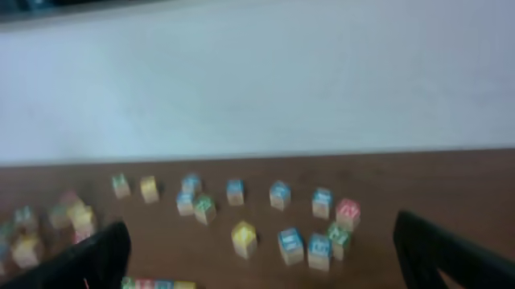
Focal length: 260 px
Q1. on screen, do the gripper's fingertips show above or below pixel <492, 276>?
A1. above

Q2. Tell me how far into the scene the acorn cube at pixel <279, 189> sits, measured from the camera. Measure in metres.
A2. approx. 0.506 m

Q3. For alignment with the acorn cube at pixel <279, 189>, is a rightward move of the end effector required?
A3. yes

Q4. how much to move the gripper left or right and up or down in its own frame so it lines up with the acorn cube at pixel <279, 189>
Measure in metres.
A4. right 0.045 m, down 0.221 m

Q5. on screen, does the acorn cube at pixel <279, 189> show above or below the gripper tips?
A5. above

